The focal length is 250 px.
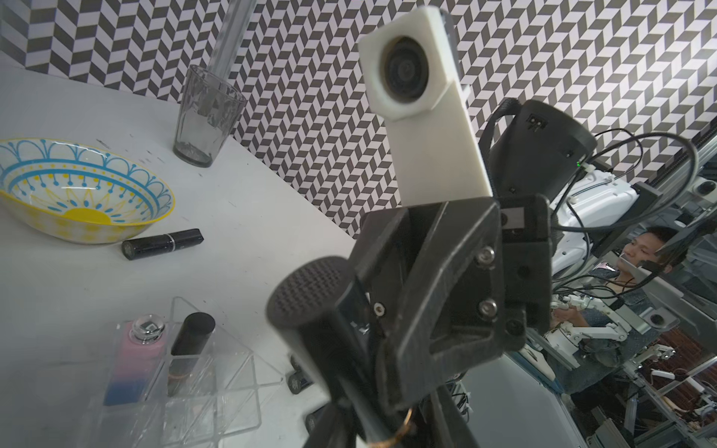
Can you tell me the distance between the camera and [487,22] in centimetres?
53.2

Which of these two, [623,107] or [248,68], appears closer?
[623,107]

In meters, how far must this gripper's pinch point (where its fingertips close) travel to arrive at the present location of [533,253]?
0.09

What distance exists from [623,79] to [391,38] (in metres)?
0.68

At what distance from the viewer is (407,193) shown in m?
0.14

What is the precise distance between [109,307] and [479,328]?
31.3 centimetres

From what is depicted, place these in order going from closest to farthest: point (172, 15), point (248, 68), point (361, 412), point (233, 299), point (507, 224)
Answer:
point (361, 412) → point (507, 224) → point (233, 299) → point (172, 15) → point (248, 68)

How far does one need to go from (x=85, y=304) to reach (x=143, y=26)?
0.52 m

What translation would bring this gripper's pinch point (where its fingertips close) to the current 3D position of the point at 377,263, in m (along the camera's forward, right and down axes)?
(0.007, -0.001, -0.042)

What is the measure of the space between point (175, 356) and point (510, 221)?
23.2 cm

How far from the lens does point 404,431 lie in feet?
0.23

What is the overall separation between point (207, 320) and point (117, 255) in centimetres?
16.3

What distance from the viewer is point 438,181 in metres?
0.13

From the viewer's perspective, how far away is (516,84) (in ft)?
1.81

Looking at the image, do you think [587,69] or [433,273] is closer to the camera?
[433,273]

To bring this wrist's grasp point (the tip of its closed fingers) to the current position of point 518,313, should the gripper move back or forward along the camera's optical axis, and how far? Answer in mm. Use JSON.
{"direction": "forward", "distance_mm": 26}

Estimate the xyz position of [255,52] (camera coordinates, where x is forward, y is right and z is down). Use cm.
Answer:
(62.2, -31.1, -43.9)

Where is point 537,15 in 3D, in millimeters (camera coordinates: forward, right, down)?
(514, 319, -435)

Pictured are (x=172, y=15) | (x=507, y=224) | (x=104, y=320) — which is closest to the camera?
(x=507, y=224)

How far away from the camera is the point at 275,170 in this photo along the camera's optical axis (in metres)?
0.70

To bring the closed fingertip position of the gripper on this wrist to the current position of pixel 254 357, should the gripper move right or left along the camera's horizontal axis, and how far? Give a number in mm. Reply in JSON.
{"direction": "left", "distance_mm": 139}

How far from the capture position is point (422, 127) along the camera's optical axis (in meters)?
0.12

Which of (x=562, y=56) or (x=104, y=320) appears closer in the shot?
(x=104, y=320)

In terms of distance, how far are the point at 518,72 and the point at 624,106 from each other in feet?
0.74

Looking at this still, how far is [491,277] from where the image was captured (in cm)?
10.7

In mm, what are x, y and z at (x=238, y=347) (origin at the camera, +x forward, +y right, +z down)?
(274, -156, 109)

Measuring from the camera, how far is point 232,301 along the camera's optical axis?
0.31 metres
